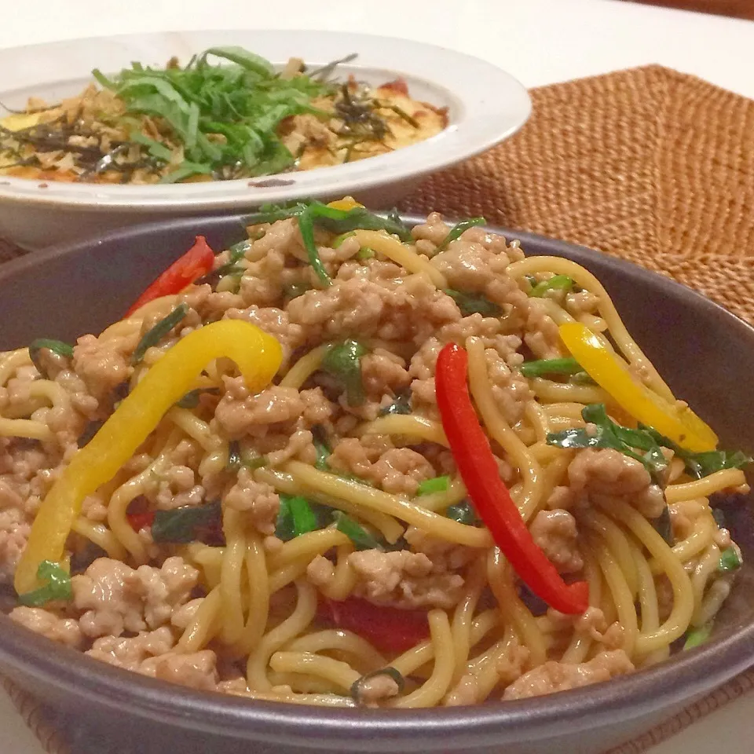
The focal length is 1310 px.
What would a ruler say the red bell pepper strip at (495, 489) is, lengthwise? Give it in m.
Answer: Estimated 0.063 meters.
Width across the red bell pepper strip at (495, 489), please. Give it in m.
Answer: 0.008 meters, roughly.
depth from camera for the yellow bell pepper strip at (140, 426)
Give it in m.
Answer: About 0.296 meters from the camera.
How distant is the chopped green onion at (187, 523) from the red bell pepper strip at (495, 489)? Give it in m.
Answer: It's about 0.071 meters.
the yellow bell pepper strip at (140, 426), width
Give it in m.
Answer: roughly 0.009 meters
